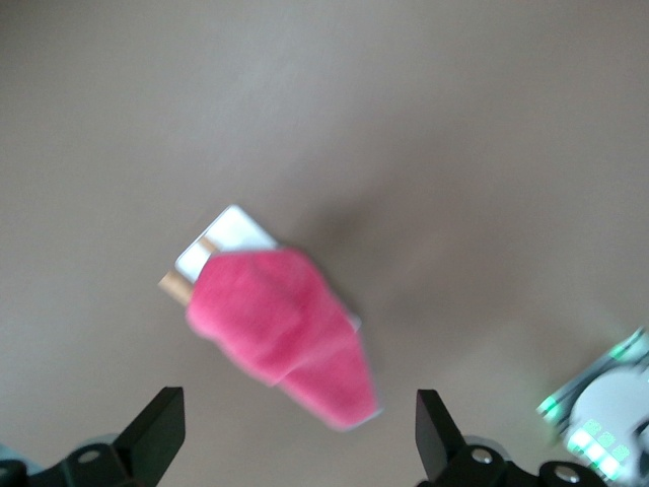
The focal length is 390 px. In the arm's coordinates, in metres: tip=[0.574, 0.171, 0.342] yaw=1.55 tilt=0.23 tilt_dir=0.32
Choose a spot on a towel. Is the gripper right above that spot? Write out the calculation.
Towel: pixel (285, 329)
Going straight down, the gripper lands at: (296, 215)
Error right in the picture ≈ -0.017 m
Error up in the picture ≈ -0.091 m
Picture right, in the arm's axes = (cos(yaw), sin(yaw)) = (cos(1.55), sin(1.55)) = (0.021, 1.000)
Picture up, in the arm's axes = (-sin(yaw), cos(yaw)) = (-1.000, 0.021)
Move = error right × picture right + error up × picture up = -0.017 × (0.021, 1.000) + (-0.091) × (-1.000, 0.021) = (0.091, -0.019) m
Goal = tip + move = (0.574, 0.171) + (0.091, -0.019) = (0.665, 0.152) m
Distance to move = √(0.091² + (-0.019)²) = 0.093 m
Lined up (within 0.02 m)? 0.093 ≥ 0.02, so no
